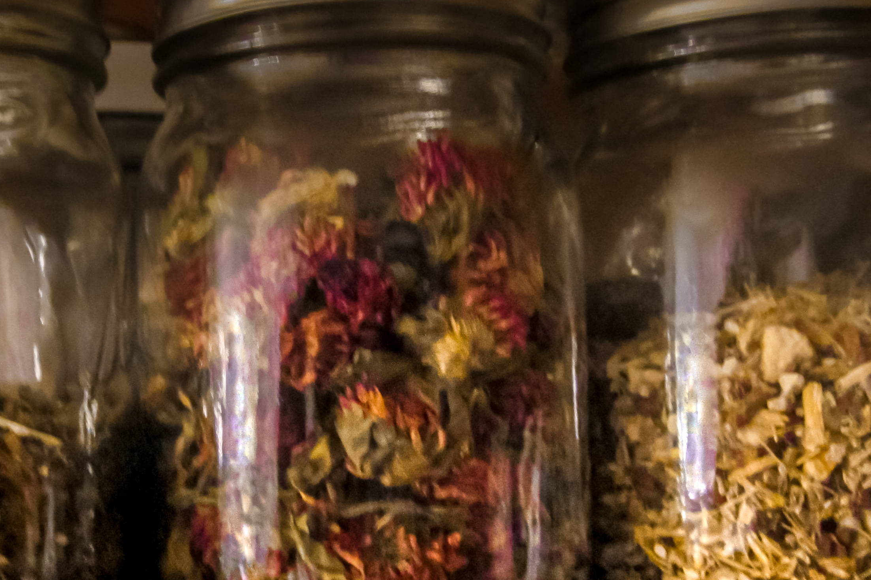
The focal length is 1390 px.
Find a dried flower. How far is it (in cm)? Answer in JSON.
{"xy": [396, 570], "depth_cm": 24.2}
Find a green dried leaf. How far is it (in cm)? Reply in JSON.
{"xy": [356, 437], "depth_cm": 24.3}
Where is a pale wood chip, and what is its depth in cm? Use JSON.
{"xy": [27, 432], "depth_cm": 25.5}
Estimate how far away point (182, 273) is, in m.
0.27
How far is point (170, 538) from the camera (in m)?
0.26
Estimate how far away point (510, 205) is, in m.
0.26
